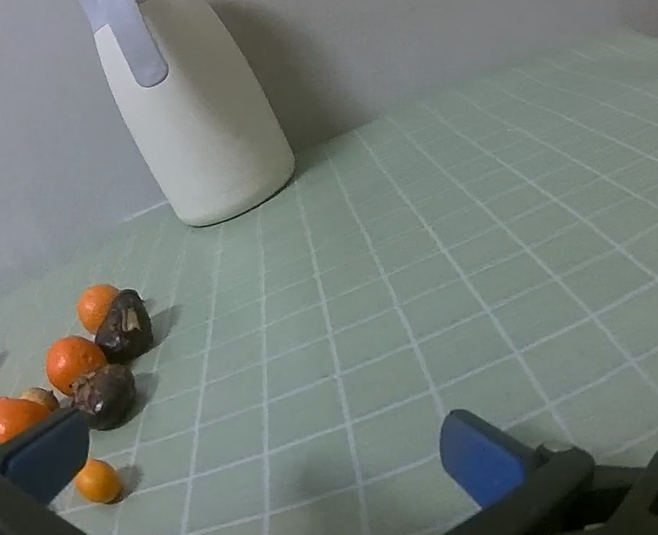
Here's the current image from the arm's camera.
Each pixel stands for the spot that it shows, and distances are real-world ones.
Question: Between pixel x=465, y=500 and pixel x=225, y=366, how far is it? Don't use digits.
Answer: seven inches

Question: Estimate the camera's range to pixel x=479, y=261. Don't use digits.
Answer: eleven inches

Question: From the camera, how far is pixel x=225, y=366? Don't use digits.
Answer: eleven inches

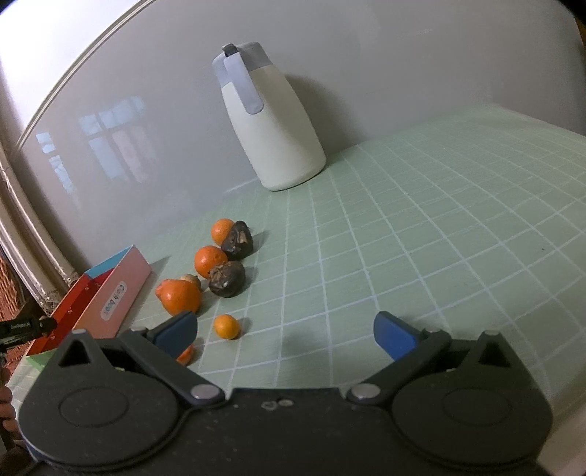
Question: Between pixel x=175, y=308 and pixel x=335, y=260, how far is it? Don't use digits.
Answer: six inches

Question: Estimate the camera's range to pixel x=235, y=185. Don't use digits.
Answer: twenty-three inches

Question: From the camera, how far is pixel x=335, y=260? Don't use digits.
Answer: ten inches

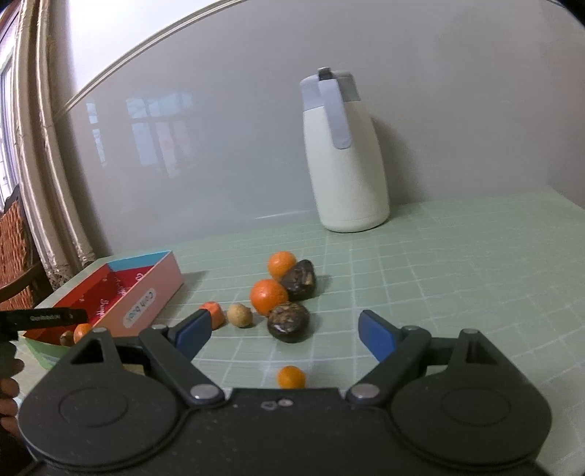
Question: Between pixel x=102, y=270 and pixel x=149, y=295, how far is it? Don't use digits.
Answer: seven inches

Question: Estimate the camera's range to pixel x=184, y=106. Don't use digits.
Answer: twenty-one inches

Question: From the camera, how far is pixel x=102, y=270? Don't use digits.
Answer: sixteen inches

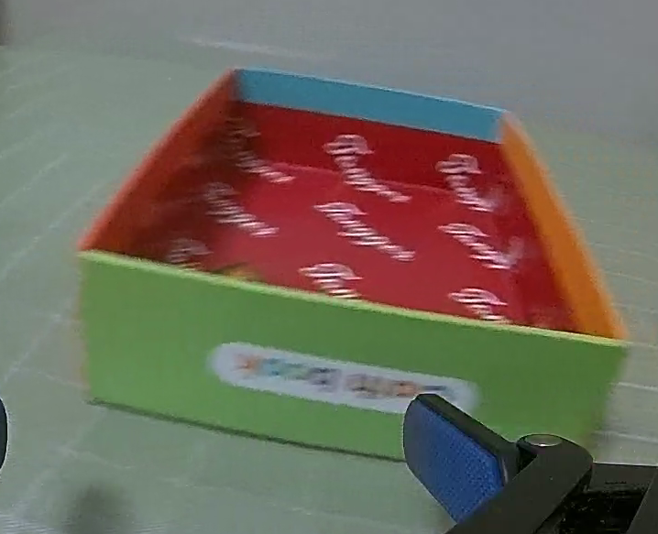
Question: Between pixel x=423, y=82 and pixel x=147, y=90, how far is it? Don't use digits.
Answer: ten inches

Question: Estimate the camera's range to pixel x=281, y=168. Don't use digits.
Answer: sixteen inches

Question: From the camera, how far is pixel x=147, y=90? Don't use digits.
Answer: twenty inches

